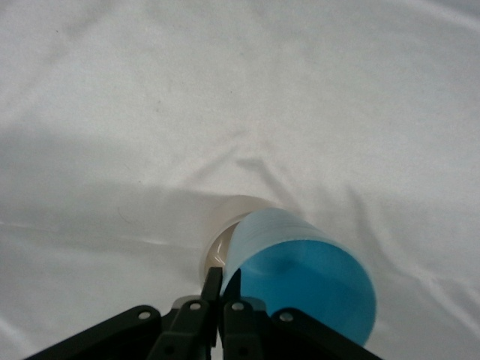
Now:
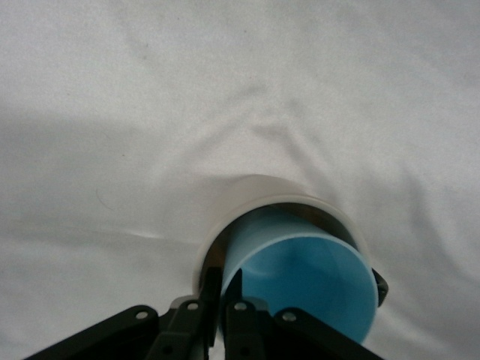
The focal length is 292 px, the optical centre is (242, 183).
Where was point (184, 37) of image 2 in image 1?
[186, 96]
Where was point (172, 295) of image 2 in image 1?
[177, 291]
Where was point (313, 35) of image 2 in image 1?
[281, 94]
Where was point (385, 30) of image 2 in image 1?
[332, 91]
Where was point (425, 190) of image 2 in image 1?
[366, 205]
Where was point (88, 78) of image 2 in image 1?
[114, 125]
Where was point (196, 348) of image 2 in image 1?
on the gripper
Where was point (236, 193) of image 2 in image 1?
[225, 209]
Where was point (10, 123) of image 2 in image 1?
[55, 158]
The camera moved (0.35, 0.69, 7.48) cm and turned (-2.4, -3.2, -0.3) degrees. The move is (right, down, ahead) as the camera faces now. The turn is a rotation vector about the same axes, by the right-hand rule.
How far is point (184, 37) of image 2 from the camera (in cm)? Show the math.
In image 1: (186, 96)
Lens distortion: small
Corrected for the turn = (186, 96) rotated by (2.4, 3.2, 0.3) degrees = (203, 83)
Disparity in y = 83 − 37 = 46 px
Pixels from centre = 83 − 183 = -100 px
Depth = (focal length × move down − pixels from centre × move ahead) / disparity = (292 × 0.69 − (-100) × 7.48) / 46 = (201.48 − (-748)) / 46 = 949.48 / 46 = 20.6 cm
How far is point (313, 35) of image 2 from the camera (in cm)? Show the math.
In image 1: (281, 94)
Lens distortion: small
Corrected for the turn = (281, 94) rotated by (2.4, 3.2, 0.3) degrees = (299, 80)
Disparity in y = 80 − 35 = 45 px
Pixels from centre = 80 − 183 = -103 px
Depth = (focal length × move down − pixels from centre × move ahead) / disparity = (292 × 0.69 − (-103) × 7.48) / 45 = (201.48 − (-770.44)) / 45 = 971.92 / 45 = 21.6 cm
